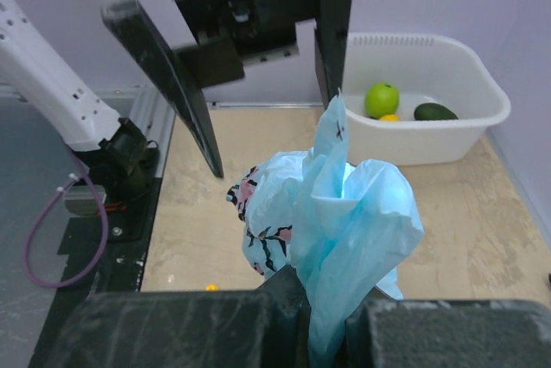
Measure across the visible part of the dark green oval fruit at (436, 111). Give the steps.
True span ≈ 8.0 cm
Opposite edges: (414, 111), (451, 111)
Span in pixels = 451 - 414 = 37 px
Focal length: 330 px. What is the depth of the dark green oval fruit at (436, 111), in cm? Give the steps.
Depth = focal length × true span / span in pixels = 330 × 8.0 / 37 = 71.4 cm
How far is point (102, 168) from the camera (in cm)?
49.0
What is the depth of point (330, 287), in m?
0.080
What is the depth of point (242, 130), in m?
0.711
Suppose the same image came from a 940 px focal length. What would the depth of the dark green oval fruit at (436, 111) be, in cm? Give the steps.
Depth = focal length × true span / span in pixels = 940 × 8.0 / 37 = 203.2 cm
